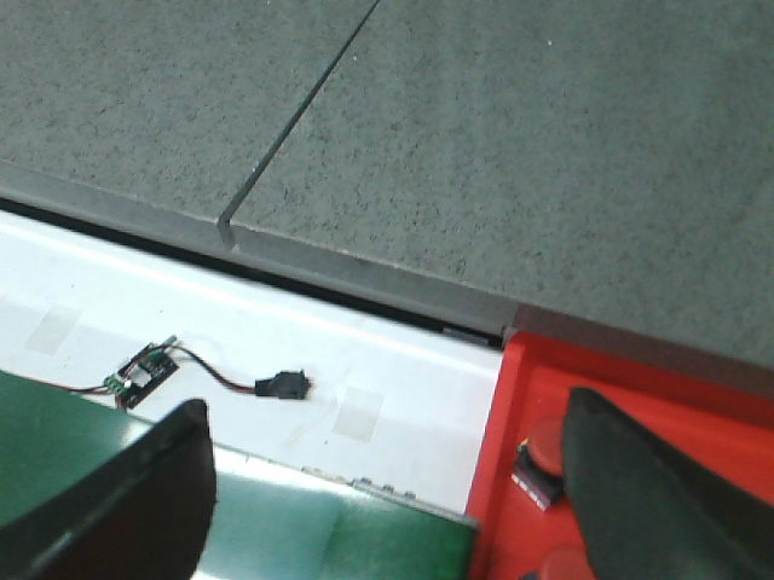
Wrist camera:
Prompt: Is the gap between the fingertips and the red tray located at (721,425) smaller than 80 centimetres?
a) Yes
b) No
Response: a

